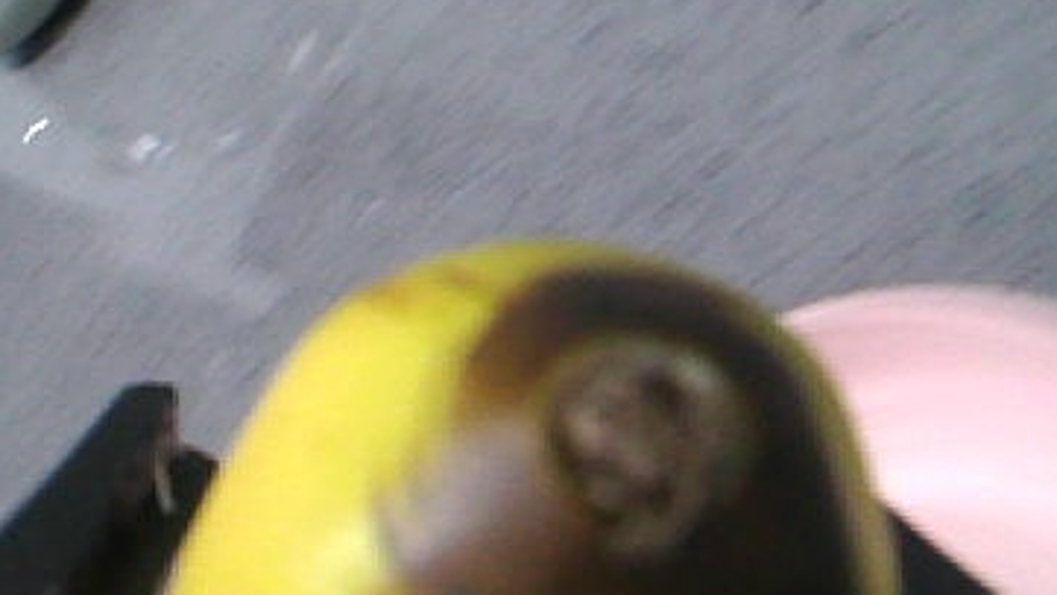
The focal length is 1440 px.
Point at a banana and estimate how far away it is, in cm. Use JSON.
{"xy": [540, 549], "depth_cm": 6.0}
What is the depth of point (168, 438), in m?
0.095
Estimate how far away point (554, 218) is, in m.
0.392
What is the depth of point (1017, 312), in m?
0.243
